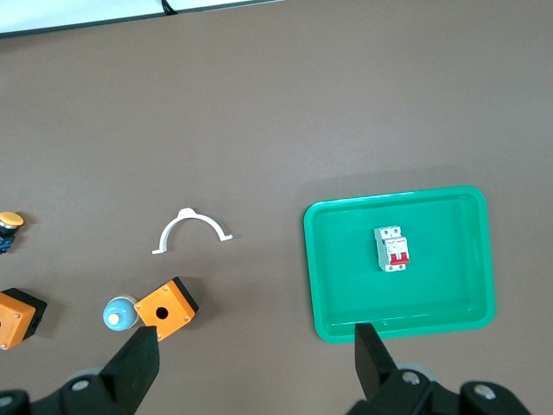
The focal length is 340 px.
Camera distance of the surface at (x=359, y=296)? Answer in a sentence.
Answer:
The surface at (x=359, y=296) appears at a camera distance of 25.0 inches.
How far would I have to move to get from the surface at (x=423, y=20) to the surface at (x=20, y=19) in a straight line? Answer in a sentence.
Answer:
The surface at (x=423, y=20) and the surface at (x=20, y=19) are 29.3 inches apart.
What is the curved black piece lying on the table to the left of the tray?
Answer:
The curved piece to the left of the tray is white, not black.
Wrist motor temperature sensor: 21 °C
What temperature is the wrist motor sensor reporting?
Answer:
21 °C
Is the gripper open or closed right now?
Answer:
The gripper is open, with its two dark fingers spread well apart.
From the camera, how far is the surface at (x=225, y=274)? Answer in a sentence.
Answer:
In camera coordinates, the surface at (x=225, y=274) has a depth of 25.1 inches.
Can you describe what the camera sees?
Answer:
A plain grey-brown surface holds a green tray on the right with a small white device with a red switch inside it. To the left are a white curved piece, orange and black block-shaped parts, a round blue object and a small item with a yellow top. Two dark gripper fingers reach in from the bottom edge.
